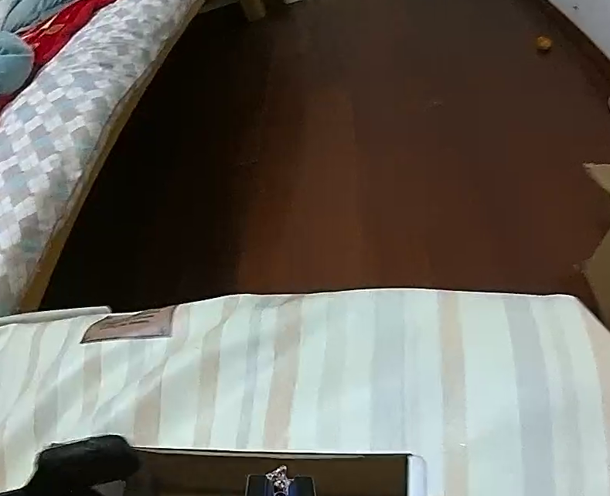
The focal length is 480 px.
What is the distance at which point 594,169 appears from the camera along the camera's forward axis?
2.159 ft

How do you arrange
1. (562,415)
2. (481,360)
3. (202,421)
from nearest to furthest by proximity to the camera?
(562,415) → (481,360) → (202,421)

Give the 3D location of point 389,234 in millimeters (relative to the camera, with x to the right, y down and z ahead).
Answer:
(162, -30, 917)

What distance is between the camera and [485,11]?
1.502 metres

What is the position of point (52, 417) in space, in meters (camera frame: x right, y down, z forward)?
(-0.177, 0.110, 0.284)

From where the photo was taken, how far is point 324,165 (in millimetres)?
1098

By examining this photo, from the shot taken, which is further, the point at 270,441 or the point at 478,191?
the point at 478,191

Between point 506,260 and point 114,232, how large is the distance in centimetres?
91.4

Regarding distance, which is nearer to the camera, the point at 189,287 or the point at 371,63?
the point at 189,287

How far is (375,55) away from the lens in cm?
141.1

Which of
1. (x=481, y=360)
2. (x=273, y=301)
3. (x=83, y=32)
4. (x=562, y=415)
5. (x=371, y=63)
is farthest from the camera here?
(x=371, y=63)

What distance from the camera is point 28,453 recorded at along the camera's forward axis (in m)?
0.269

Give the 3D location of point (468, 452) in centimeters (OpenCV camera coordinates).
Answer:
(8.1, 9.5, 20.6)

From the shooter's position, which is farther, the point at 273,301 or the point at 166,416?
the point at 273,301

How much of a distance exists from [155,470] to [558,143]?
3.547 ft

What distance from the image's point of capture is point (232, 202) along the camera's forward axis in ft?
3.611

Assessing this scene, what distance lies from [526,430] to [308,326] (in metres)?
0.137

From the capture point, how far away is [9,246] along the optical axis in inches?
18.79

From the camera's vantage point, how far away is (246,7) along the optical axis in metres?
1.871

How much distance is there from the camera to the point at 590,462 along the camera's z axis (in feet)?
0.593

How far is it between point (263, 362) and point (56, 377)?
0.530 ft

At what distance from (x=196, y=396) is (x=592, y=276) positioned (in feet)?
2.026

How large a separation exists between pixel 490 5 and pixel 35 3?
166.4 cm
